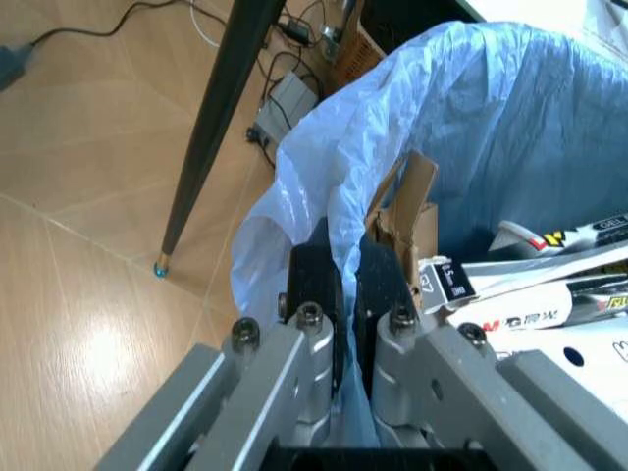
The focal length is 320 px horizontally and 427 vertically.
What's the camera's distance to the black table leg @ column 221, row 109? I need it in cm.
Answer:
About 45.6 cm
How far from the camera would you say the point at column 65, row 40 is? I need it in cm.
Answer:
About 88.8 cm
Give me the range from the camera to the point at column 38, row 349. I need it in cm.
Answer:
About 66.7 cm
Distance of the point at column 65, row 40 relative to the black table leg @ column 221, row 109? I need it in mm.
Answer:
About 771 mm
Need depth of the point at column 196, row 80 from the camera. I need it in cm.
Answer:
About 104.4 cm
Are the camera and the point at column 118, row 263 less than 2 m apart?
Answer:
Yes
